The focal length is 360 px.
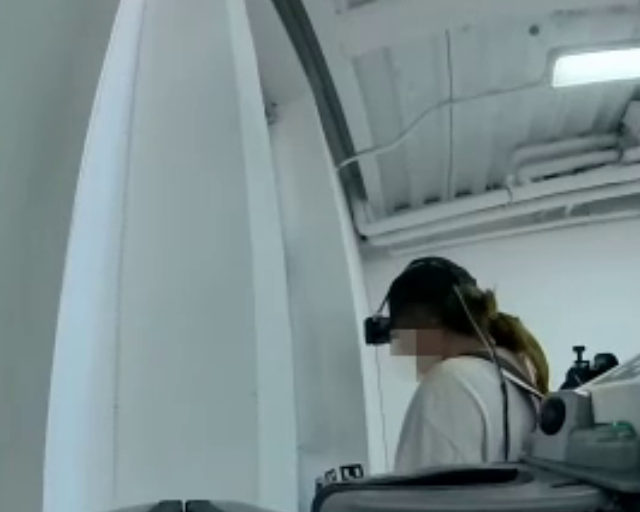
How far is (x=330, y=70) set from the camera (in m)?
1.49

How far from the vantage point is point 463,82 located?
190.1 cm

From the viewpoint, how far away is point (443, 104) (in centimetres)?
194.1

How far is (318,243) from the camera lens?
1157 millimetres

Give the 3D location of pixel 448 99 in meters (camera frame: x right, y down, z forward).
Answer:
(0.696, -0.809, 1.981)

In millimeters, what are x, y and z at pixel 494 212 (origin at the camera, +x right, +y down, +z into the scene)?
(1064, -277, 2334)

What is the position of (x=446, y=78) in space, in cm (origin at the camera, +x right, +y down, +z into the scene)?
(65.8, -87.6, 186.7)

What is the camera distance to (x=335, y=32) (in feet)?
4.40

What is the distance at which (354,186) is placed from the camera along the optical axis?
2.36 m

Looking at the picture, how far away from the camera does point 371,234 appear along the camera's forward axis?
7.872ft

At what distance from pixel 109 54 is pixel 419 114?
6.089 feet

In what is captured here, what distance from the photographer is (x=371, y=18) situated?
145.5cm

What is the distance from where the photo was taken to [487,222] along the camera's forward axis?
7.764 ft
